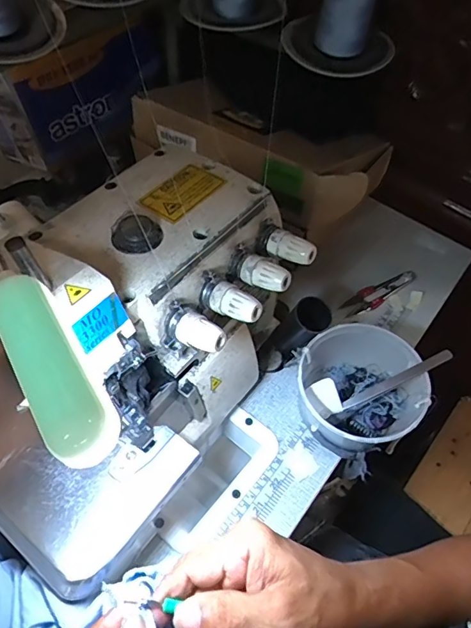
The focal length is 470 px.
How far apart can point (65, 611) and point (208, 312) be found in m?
0.215

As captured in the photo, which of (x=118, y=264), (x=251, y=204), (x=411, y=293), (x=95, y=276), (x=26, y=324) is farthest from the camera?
(x=411, y=293)

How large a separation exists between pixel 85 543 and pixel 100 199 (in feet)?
0.795

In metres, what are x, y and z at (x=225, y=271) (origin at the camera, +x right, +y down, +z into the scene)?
(-0.007, -0.032, 0.350)

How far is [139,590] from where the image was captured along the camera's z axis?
259 mm

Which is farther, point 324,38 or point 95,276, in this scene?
point 324,38

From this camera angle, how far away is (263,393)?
0.472 metres

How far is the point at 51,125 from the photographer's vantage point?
584mm

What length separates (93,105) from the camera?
2.016 ft

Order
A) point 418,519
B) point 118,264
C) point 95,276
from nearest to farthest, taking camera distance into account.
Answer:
point 95,276, point 118,264, point 418,519

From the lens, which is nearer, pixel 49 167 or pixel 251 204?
pixel 251 204

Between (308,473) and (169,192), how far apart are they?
0.910 feet

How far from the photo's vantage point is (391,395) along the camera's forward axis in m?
0.443

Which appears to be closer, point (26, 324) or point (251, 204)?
point (26, 324)

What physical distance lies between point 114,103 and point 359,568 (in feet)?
1.980

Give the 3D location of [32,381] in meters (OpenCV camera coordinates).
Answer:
(-0.071, 0.024, 0.163)

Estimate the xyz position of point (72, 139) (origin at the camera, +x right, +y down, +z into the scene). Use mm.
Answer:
(-212, -226, 608)

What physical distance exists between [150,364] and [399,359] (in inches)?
9.40

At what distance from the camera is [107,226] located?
336mm

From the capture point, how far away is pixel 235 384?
1.377ft

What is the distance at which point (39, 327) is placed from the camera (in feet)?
0.575

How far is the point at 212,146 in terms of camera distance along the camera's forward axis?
19.70 inches

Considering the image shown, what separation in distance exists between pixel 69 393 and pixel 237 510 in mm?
294
